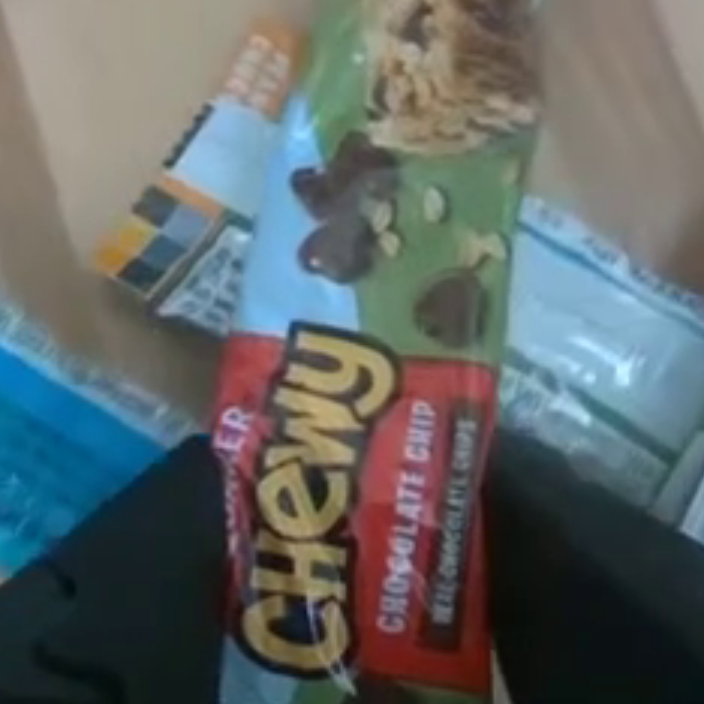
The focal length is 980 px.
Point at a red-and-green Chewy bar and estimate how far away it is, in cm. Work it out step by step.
Position in the image: (380, 302)
Edge pixels: (261, 216), (510, 262)
Size in pixels = sqrt((510 - 261)^2 + (262 - 216)^2) = 253 px
Real size ≈ 2.6 cm
Distance = focal length * real size / size in pixels = 980 * 2.6 / 253 = 10.1 cm
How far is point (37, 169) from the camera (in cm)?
13.7
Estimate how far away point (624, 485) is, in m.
0.116
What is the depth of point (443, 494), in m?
0.095
